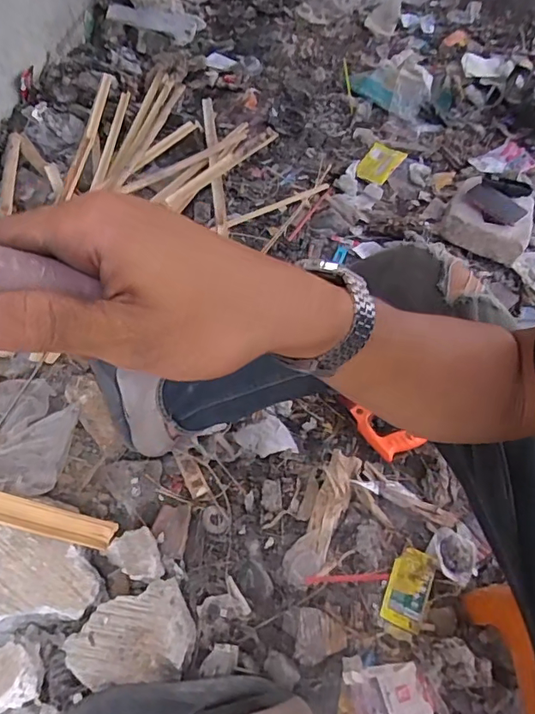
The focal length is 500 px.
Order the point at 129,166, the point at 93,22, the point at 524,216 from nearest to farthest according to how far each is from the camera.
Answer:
the point at 524,216 → the point at 129,166 → the point at 93,22

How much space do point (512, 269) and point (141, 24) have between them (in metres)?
1.450

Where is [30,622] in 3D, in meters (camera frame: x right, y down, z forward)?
(-0.348, 0.388, 0.742)

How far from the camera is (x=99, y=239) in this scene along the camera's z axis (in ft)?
0.610

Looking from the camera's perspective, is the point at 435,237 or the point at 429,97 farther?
the point at 429,97

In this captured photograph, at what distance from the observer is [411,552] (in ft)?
2.516

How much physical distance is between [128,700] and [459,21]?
2.061 meters

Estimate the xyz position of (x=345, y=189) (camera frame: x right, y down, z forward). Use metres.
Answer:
(0.195, -0.424, 1.234)

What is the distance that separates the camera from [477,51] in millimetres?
1571

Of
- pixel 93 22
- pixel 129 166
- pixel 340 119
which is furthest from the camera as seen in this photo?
pixel 93 22

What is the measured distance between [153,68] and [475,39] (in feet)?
3.512

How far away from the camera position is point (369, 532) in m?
0.792

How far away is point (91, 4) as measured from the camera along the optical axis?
5.228ft

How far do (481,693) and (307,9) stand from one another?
188.3cm

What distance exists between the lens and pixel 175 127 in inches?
52.43

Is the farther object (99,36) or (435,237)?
(99,36)

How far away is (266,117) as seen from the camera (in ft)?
4.432

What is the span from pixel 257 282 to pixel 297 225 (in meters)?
0.995

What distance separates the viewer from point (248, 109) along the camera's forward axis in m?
1.366

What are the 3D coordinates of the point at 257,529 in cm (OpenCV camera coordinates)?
(-1.6, 26.9, 79.2)

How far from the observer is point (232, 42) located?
1608mm

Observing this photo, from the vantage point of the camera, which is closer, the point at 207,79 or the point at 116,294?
the point at 116,294

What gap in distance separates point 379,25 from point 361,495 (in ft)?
5.440
